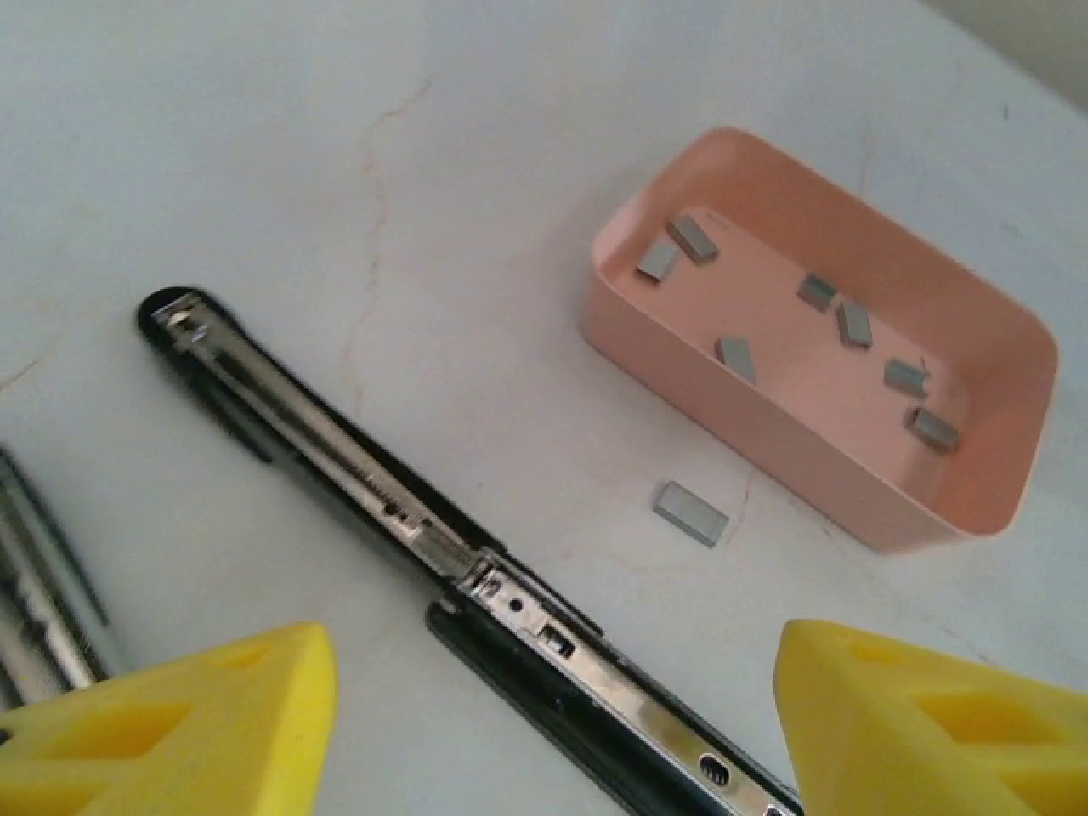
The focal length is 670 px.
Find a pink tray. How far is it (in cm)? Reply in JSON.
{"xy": [821, 400], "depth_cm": 29.5}
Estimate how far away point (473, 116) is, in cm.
34.0
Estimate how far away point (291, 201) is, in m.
0.288
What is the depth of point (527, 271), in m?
0.296
